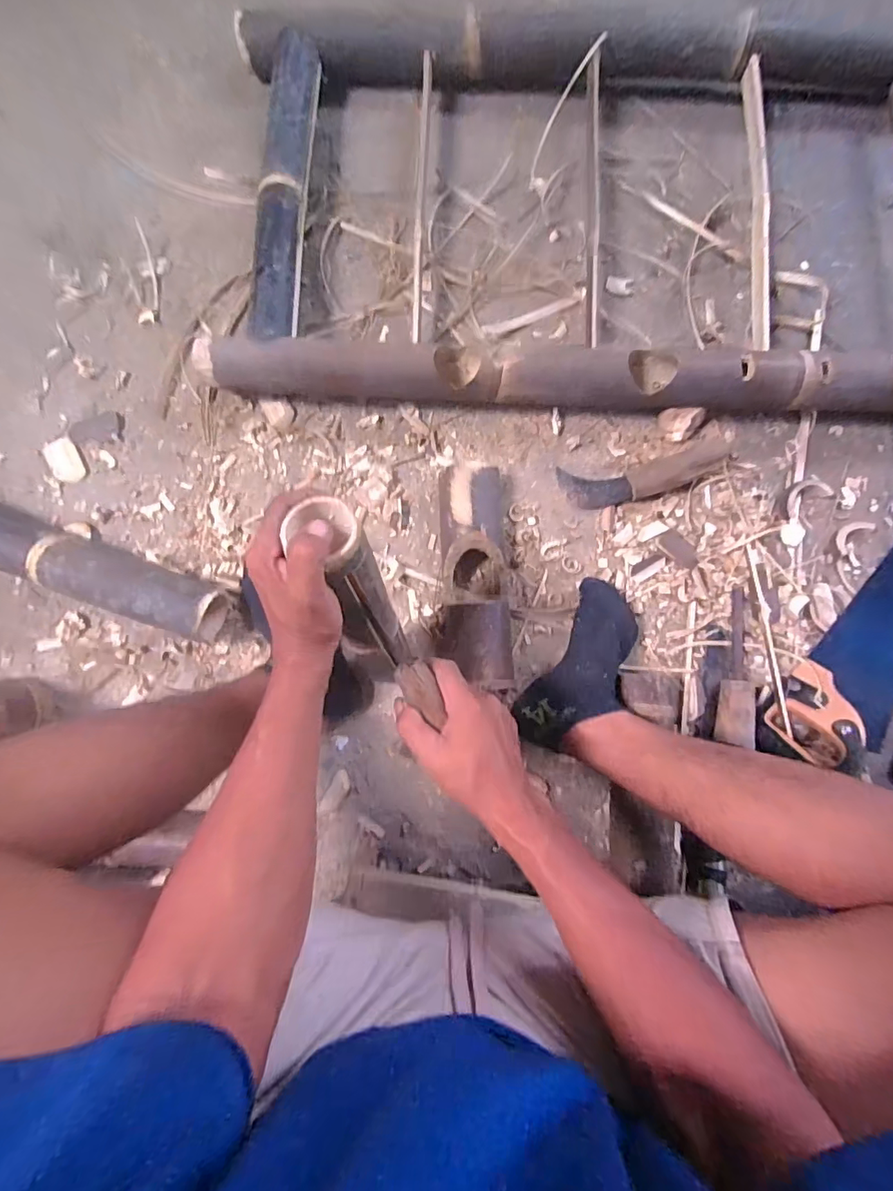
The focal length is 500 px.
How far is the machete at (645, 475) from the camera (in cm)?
65.1
